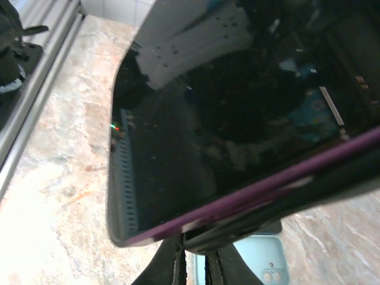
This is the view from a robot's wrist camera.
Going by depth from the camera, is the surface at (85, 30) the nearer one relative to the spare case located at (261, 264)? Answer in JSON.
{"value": false}
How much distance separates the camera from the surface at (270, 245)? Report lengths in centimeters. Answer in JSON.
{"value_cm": 37.4}
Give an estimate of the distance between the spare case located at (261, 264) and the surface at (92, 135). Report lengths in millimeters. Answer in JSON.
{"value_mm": 342}
